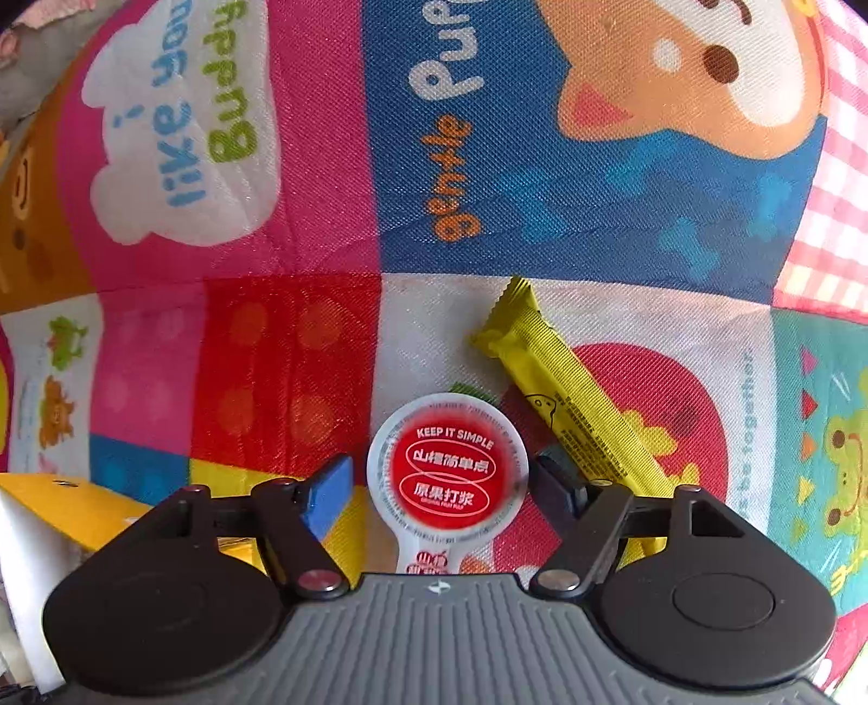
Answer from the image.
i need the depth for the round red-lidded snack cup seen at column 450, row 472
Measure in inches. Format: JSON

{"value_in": 5.1}

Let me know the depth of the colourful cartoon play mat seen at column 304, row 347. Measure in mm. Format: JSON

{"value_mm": 180}

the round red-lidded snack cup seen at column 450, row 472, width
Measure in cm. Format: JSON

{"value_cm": 5.3}

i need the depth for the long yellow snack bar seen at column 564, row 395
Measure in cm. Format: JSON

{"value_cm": 14.4}

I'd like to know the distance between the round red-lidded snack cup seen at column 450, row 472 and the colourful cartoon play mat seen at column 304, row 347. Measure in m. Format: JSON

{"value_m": 0.094}

